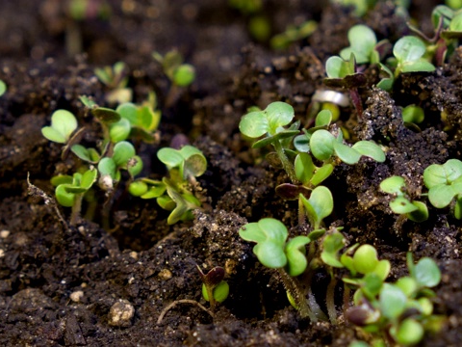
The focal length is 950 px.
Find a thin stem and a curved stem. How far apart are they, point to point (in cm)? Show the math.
Thin stem: pixel (302, 297), depth ≈ 20.0 cm
Curved stem: pixel (331, 299), depth ≈ 19.9 cm
Gap across the image ≈ 0.6 cm
Depth gap = 20.0 − 19.9 = 0.1 cm
Straight-line distance = √(gap across the image² + depth gap²) = √(0.6² + 0.1²) = 0.6 cm
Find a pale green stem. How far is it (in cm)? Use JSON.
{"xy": [285, 162], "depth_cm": 21.0}
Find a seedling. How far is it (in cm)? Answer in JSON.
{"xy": [283, 260], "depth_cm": 18.5}
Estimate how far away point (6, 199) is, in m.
0.24
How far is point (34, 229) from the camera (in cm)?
23.4
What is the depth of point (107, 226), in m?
0.24
